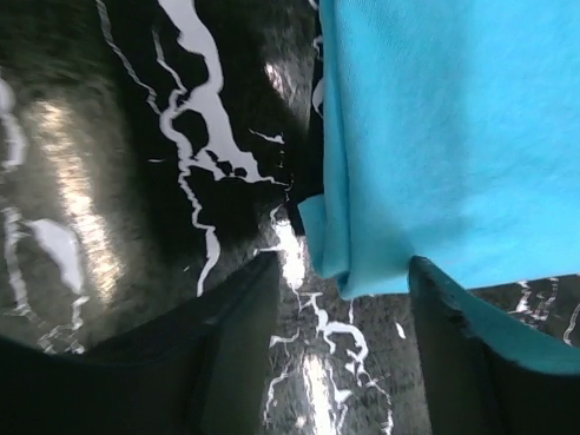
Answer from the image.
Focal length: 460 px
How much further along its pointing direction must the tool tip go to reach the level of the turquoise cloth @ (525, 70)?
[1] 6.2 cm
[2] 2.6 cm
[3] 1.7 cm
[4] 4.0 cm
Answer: 4
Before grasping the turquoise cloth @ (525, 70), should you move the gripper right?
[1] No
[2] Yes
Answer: 2
